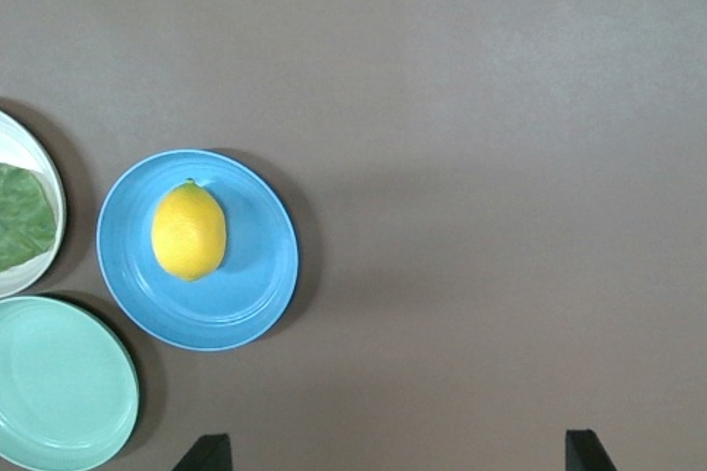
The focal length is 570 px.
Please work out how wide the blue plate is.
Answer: 19.5 cm
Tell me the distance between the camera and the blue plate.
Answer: 55.4 cm
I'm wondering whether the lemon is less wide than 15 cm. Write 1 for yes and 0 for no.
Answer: 1
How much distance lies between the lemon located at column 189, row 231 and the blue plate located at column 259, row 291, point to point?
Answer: 9.5 cm
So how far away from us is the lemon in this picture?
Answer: 49.2 cm
